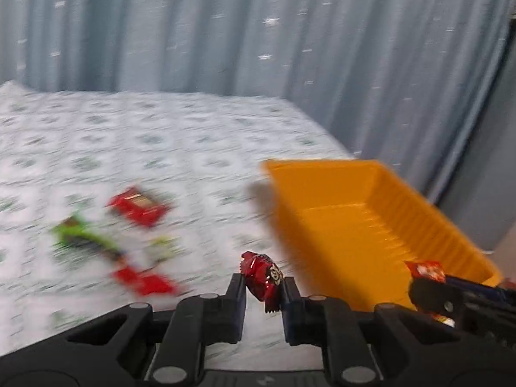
Width-wise, the red packet comes in at 0.04 m.
Looking through the camera, the dark red candy is about 0.15 m away.
Along the camera's viewing axis, the red packet is 0.34 m out.
The distance between the camera and the green wrapper comes out to 0.28 m.
